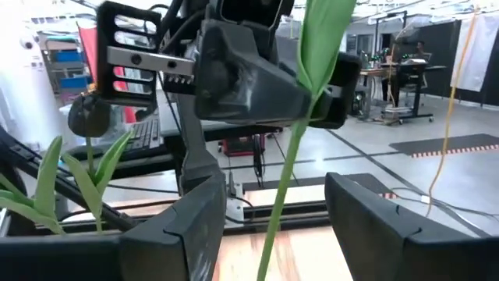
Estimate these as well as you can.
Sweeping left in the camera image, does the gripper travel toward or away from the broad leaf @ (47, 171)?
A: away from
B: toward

B

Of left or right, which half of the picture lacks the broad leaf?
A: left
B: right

B

